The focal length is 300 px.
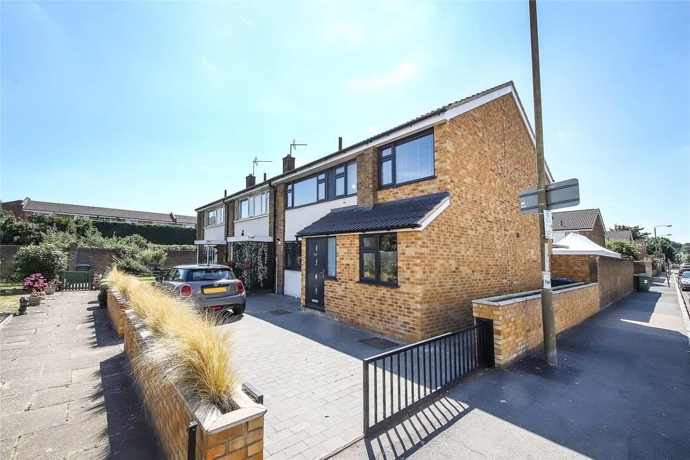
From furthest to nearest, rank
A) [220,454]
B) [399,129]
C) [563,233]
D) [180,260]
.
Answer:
[180,260] > [563,233] > [399,129] > [220,454]

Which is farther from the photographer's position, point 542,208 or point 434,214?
point 434,214

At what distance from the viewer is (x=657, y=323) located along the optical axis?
9.11 metres

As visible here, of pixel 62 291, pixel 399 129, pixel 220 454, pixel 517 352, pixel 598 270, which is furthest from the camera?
pixel 62 291

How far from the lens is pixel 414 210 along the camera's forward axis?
6945mm

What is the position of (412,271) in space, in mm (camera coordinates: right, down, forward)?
(1455, 890, 6523)

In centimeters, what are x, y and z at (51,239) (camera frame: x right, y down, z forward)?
(-1914, 64, 1981)

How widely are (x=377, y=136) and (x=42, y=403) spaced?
26.6 feet

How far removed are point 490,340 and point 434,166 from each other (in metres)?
4.11

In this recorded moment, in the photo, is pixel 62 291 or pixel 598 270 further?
pixel 62 291

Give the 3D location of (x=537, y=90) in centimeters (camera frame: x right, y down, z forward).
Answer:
(357, -258, 564)

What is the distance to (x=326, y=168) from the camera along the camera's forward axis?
10.9 meters

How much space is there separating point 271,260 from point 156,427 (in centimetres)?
1106

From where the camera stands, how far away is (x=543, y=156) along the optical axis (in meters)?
5.50

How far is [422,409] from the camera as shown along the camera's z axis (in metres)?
3.75

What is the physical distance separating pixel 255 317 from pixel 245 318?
31 centimetres

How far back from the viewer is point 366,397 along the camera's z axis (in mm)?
3137

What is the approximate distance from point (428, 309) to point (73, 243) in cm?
2206

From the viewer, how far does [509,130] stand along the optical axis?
9.55 m

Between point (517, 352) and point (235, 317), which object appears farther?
point (235, 317)

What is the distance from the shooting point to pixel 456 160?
7383mm

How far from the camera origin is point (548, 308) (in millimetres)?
5363

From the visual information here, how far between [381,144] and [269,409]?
23.0 feet
